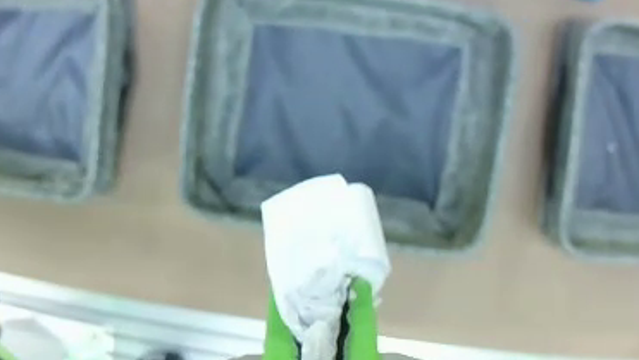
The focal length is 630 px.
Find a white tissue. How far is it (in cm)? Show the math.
Pixel: (322, 228)
Edge pixels: (274, 297), (389, 269)
Size in the image = √((389 − 274)² + (297 − 269)²) = 118 px
Physical size ≈ 2.7 cm
Depth = focal length × physical size / size in the image = 630 × 2.7 / 118 = 14.4 cm
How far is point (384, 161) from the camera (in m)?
0.620
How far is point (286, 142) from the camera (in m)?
0.627
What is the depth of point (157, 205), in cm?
65.8
